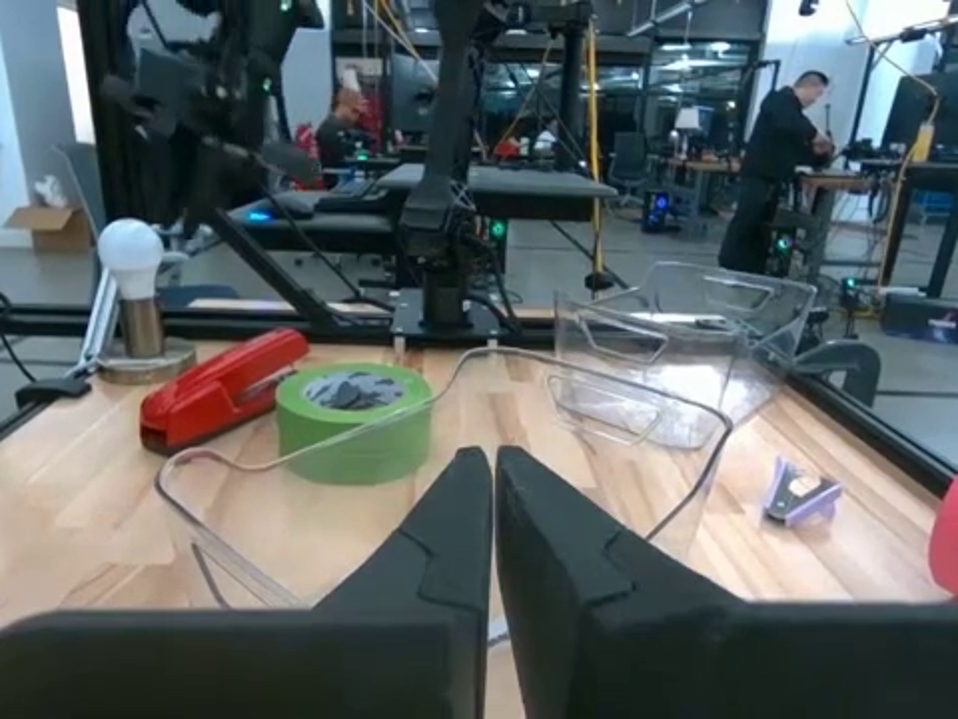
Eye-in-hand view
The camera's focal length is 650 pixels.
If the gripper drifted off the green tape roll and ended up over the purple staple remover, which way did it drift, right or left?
right
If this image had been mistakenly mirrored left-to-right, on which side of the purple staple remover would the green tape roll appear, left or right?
right
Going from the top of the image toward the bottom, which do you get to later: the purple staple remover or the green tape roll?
the purple staple remover
